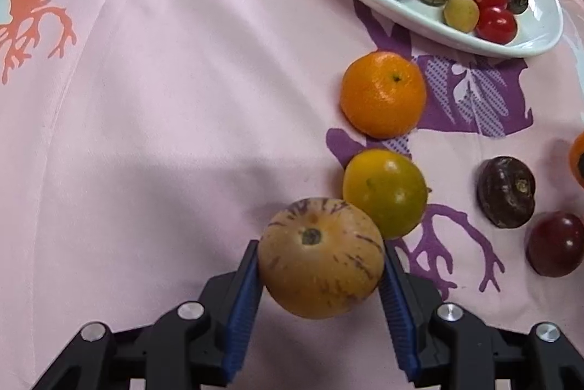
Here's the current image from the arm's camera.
Which of the large orange located at x=384, y=87 or the dark purple fruit located at x=506, y=183 has the larger y coordinate if y increases downward in the image?
The dark purple fruit
In a left-right mirrored copy of the photo, which side of the large orange located at x=384, y=87 is the dark purple fruit located at x=506, y=183 on, right or left?
Left
If you index the photo as a matrix with rows counted from the top, does the dark purple fruit located at x=506, y=183 sit in an earlier row than the large orange located at x=384, y=87?
No
Would cropping away the right half of this picture keep the large orange located at x=384, y=87 in view?
No
